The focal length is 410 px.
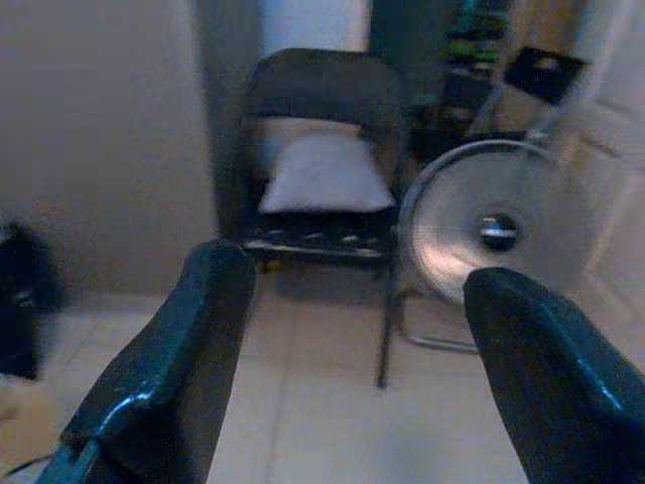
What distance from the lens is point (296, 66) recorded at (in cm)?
98.1

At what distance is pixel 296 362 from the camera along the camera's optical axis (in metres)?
1.051

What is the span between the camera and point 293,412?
936mm

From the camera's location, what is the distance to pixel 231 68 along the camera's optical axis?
95.4cm

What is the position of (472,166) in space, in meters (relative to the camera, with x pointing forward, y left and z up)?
(1.018, -0.362, 0.184)

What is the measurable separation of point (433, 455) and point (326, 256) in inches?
18.87

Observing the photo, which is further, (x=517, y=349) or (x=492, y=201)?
(x=492, y=201)

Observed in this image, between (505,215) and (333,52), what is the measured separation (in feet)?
1.856

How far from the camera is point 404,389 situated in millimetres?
996

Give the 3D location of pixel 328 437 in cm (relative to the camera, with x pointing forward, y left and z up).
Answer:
(89.5, -0.5, -42.6)

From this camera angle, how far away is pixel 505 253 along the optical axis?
98.5cm

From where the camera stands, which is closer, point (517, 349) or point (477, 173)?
point (517, 349)

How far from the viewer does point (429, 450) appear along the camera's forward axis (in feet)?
2.877

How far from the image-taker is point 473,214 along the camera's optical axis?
1.006 meters

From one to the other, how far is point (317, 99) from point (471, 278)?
3.126 feet

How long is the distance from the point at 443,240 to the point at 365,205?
0.254 meters

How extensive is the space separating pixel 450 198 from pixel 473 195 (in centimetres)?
5.3

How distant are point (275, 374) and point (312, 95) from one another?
2.257 ft

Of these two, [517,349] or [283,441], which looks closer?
[517,349]

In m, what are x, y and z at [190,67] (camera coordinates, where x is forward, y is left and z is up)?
(0.786, 0.258, 0.333)

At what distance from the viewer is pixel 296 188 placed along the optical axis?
90.5 cm
